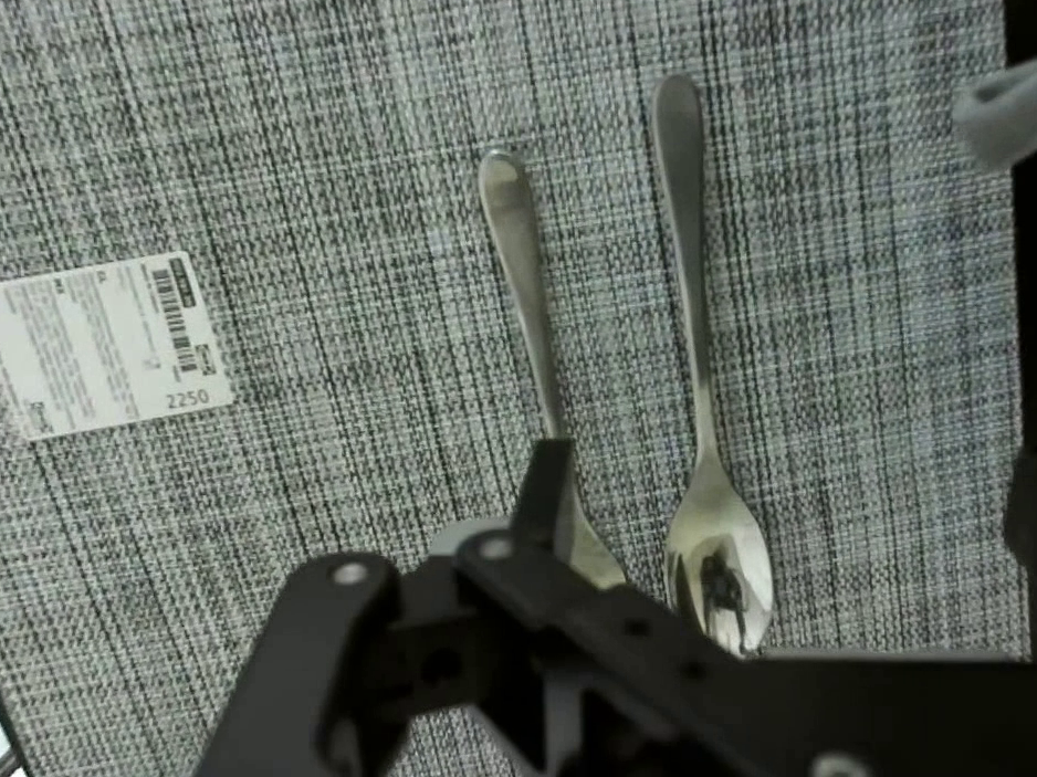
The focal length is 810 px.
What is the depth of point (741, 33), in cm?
21.7
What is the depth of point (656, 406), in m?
0.243
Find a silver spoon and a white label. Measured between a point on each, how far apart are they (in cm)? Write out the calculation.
Silver spoon: pixel (700, 389), depth ≈ 23.8 cm
White label: pixel (102, 345), depth ≈ 22.5 cm
Difference across the image ≈ 16.8 cm
Depth difference = 23.8 − 22.5 = 1.3 cm
Distance = √(difference across the image² + depth difference²) = √(16.8² + 1.3²) = 16.9 cm
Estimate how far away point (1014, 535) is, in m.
0.157
